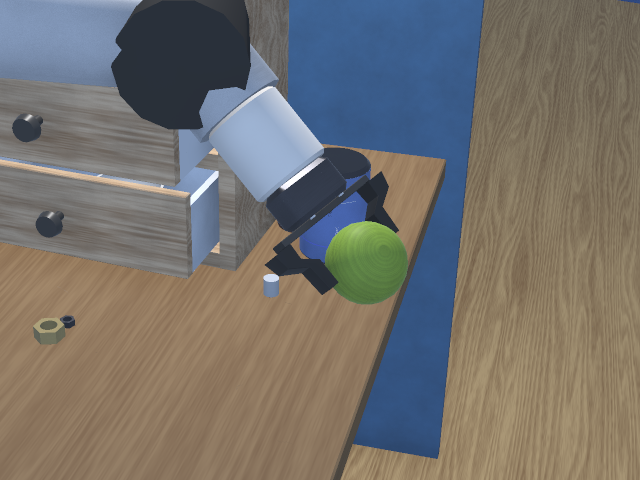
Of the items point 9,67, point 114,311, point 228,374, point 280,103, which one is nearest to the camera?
point 9,67

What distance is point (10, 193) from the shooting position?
3.872 feet

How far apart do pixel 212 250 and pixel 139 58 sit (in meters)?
0.401

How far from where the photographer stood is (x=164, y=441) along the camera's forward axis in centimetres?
96.2

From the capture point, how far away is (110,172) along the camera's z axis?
1.101 metres

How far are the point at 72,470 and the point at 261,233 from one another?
0.423 m

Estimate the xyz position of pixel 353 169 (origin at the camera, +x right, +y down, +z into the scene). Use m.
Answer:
(0.035, -0.074, 1.187)

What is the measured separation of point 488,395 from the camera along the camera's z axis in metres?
2.133

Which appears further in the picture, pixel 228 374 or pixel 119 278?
pixel 119 278

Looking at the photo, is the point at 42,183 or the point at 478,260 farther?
the point at 478,260

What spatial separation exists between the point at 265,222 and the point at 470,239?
144.4 cm

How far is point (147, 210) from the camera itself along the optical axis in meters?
1.135

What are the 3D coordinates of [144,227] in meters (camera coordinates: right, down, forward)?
(-0.177, -0.013, 1.146)

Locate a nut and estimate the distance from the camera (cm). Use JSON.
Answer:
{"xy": [49, 331], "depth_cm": 107.9}

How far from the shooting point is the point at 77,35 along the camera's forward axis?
2.699ft

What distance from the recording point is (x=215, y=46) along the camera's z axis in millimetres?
842

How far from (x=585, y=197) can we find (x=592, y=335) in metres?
0.644

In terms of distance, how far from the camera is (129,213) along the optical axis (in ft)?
3.753
